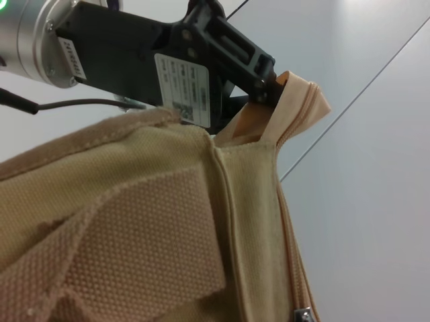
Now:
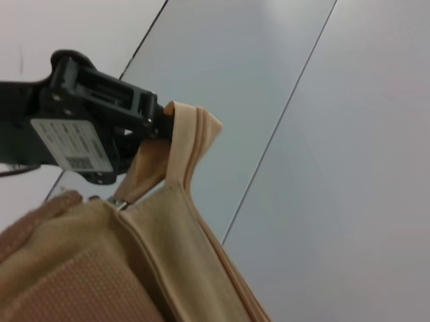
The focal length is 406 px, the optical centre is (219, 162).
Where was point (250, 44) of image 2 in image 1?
[310, 62]
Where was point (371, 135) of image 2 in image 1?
[400, 178]
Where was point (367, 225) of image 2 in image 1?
[370, 258]
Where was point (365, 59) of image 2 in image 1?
[415, 106]
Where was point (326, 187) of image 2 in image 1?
[342, 213]
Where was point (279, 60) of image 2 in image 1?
[333, 84]
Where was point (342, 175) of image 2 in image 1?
[360, 206]
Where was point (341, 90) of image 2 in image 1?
[384, 128]
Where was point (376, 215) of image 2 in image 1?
[381, 252]
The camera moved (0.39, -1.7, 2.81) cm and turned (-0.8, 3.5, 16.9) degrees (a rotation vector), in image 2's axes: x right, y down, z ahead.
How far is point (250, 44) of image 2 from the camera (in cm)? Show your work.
Match in image 1: (310, 62)
Lens distortion: small
Corrected for the turn = (310, 62) rotated by (0.8, -3.5, -16.9) degrees = (251, 39)
Shift in y = 39 - 44 = -5 px, too small to triangulate
Depth by eye ≈ 67.8 cm
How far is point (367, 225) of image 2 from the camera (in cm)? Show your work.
Match in image 1: (370, 258)
Lens distortion: small
Corrected for the turn = (370, 258) rotated by (0.8, -3.5, -16.9) degrees = (362, 207)
Shift in y = 207 - 225 = -18 px
Pixels from centre = 207 - 162 = 45 px
Depth = (focal length × move down - pixels from centre × move ahead) / shift = (406 × (-1.7) - 45 × 2.81) / (-18) = (-690.2 - 126.45) / (-18) = -816.65 / (-18) = 45.4 cm
